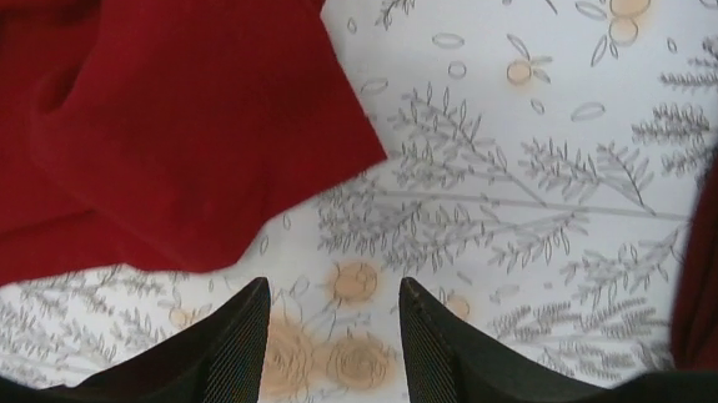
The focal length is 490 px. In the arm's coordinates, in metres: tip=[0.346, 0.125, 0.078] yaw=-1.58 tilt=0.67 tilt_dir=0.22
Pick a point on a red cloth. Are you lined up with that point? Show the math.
Red cloth: pixel (146, 96)
Spot straight below the gripper: (361, 240)
Gap right in the picture ≈ -0.063 m
Gap up in the picture ≈ 0.058 m
Picture right, in the arm's axes = (cos(yaw), sin(yaw)) = (cos(-1.58), sin(-1.58)) = (-0.009, -1.000)
Picture up, in the arm's axes = (-sin(yaw), cos(yaw)) = (1.000, -0.009)
Move = gap right × picture right + gap up × picture up = -0.063 × (-0.009, -1.000) + 0.058 × (1.000, -0.009) = (0.059, 0.062) m
New position = tip + move = (0.346, 0.125) + (0.059, 0.062) = (0.405, 0.187) m
Distance to move = √(0.059² + 0.062²) = 0.086 m
Lined up (within 0.02 m)? 0.086 ≥ 0.02, so no
